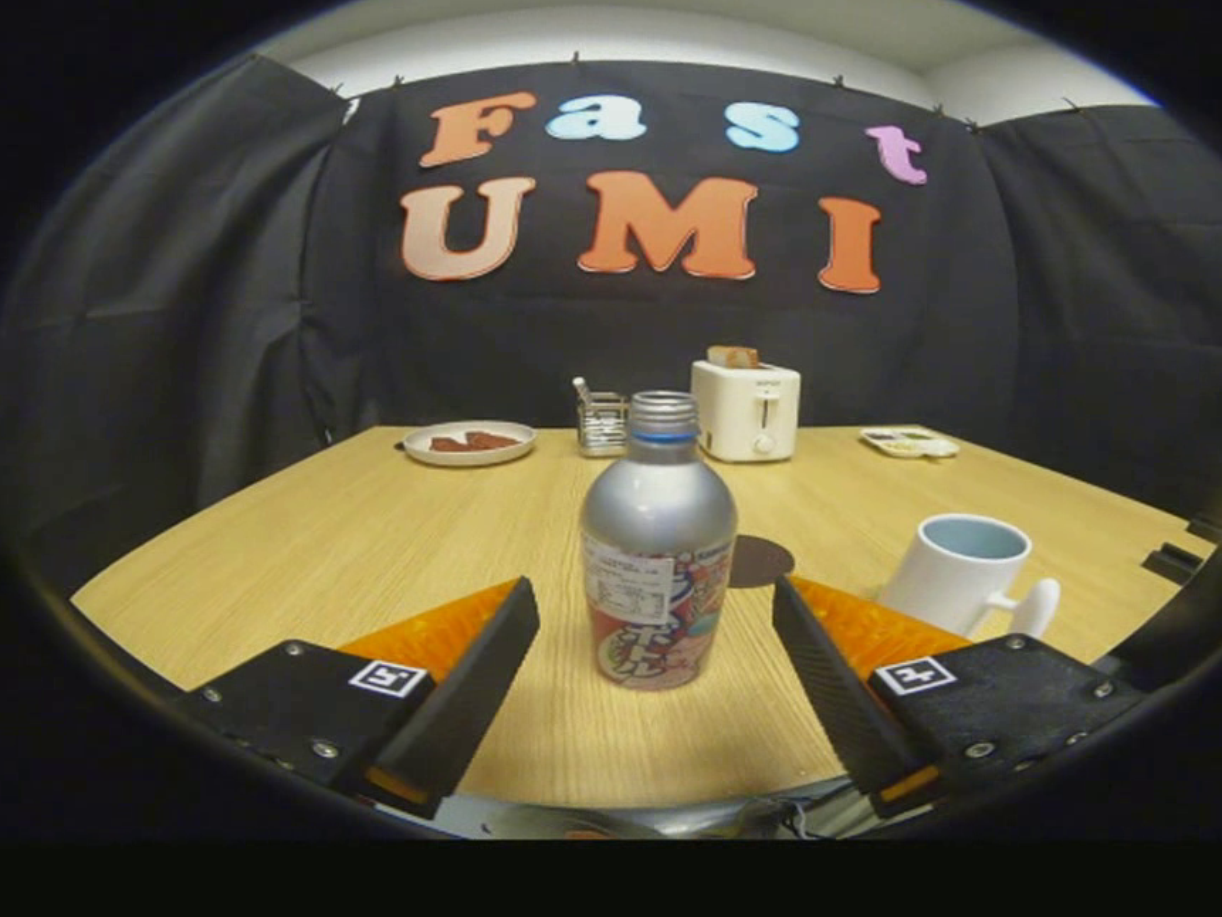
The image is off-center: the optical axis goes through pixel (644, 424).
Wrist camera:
[request] In m, what is the displacement from the camera's optical center to the bottle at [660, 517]? Use the axes x right, y down, z forward.
[reply] (0.007, 0.038, 0.162)
[request] Can you work out the 3D position of the toaster relative to the camera? Please use x right, y down, z forward and give the numbers in m.
[reply] (0.130, -0.039, 0.553)
[request] in camera coordinates (x right, y down, z forward), what is the position of the cup? use m.
[reply] (0.138, 0.092, 0.183)
